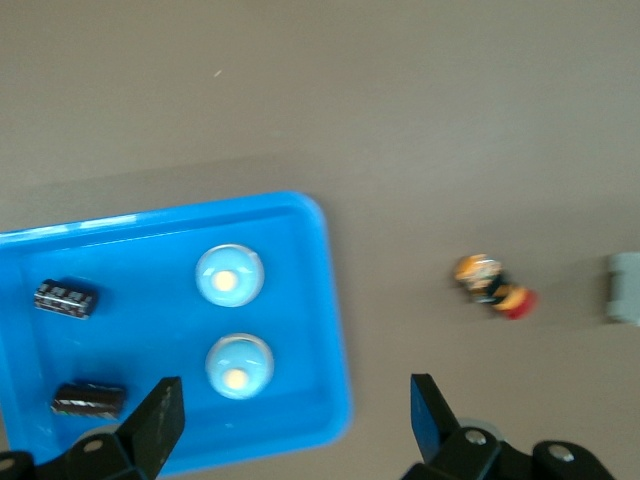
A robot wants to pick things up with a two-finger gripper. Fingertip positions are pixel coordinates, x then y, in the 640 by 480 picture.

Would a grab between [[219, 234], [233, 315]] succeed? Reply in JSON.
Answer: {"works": true}

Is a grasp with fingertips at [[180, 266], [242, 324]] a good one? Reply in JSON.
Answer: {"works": false, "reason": "slips"}

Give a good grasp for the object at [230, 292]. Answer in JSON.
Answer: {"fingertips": [[197, 245], [264, 301]]}

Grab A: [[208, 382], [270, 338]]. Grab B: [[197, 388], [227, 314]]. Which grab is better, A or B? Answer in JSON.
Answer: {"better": "A", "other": "slips"}

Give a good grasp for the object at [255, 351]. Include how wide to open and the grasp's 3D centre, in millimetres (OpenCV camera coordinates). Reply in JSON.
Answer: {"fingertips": [[199, 350], [281, 372]], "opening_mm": 89, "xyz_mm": [-85, 125, 404]}

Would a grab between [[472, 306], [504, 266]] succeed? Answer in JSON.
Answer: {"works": true}

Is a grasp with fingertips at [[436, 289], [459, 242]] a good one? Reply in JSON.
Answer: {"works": false, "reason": "misses"}

